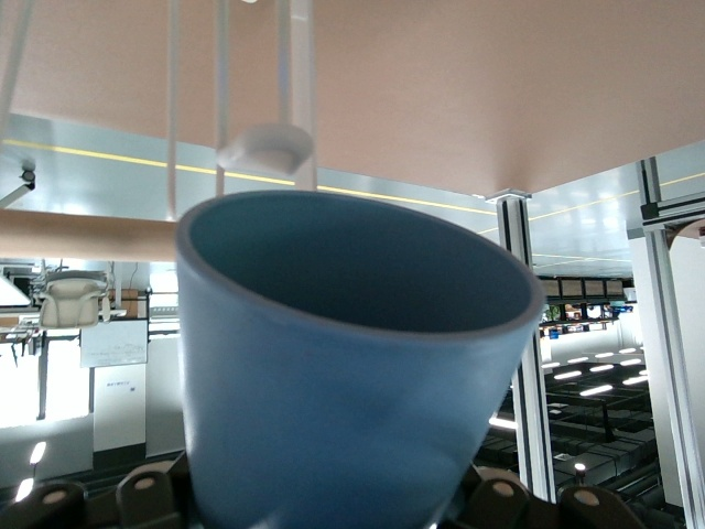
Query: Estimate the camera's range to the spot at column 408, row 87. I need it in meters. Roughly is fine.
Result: about 0.37 meters
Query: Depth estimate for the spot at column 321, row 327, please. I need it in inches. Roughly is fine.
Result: about 3 inches
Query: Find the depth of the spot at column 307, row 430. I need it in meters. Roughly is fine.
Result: about 0.08 meters
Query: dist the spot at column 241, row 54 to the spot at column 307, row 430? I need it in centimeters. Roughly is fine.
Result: about 30 centimeters
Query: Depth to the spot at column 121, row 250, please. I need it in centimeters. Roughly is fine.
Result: about 13 centimeters
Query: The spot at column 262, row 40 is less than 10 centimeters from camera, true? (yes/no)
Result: no
